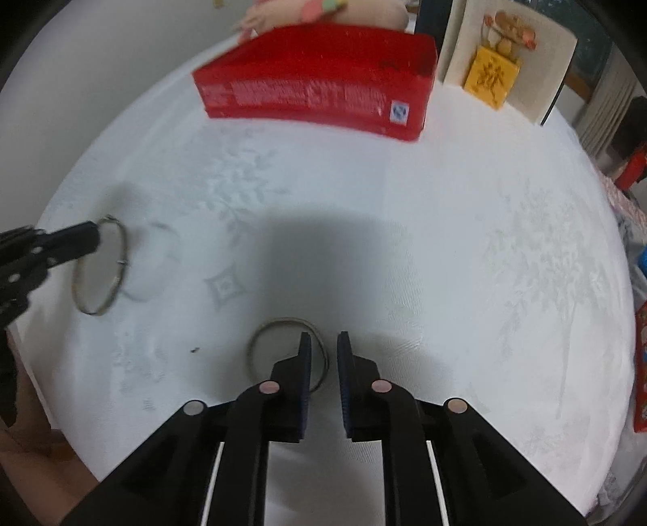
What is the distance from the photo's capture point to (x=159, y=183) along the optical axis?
190mm

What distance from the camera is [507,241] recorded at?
0.14 m

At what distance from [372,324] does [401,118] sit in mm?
168

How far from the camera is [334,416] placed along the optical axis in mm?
111

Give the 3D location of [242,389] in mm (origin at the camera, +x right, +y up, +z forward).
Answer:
(-43, -61, 119)

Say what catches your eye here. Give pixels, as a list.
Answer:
- smaller silver ring-shaped band [279, 322]

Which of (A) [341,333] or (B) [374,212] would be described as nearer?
(A) [341,333]

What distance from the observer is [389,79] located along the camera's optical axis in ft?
0.47

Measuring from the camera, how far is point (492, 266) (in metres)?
0.14

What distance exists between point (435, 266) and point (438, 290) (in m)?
0.02

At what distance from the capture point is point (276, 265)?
14.7cm

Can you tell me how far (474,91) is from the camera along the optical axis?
24.3 centimetres

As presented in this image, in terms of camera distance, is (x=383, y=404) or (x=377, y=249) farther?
(x=377, y=249)

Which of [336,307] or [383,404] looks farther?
[336,307]

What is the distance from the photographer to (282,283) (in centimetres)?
14.2

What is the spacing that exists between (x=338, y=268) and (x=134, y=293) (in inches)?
5.90

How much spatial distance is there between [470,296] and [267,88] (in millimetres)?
240

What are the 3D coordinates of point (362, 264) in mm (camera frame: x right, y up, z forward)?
(23, 7, 143)
